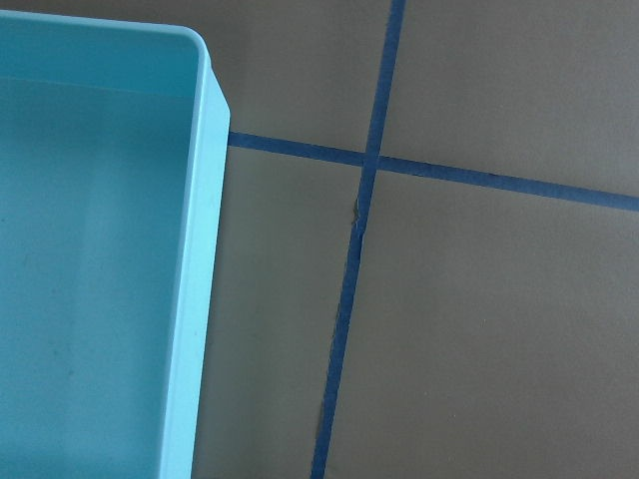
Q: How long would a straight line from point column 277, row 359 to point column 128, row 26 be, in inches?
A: roughly 9.2 inches
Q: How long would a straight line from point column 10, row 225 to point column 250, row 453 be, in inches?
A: roughly 9.6 inches
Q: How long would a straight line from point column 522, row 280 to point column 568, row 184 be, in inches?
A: roughly 3.0 inches
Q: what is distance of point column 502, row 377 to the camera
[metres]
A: roughly 0.337 metres
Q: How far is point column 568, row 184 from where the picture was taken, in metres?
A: roughly 0.333 metres
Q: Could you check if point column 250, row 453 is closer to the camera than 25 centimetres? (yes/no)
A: no
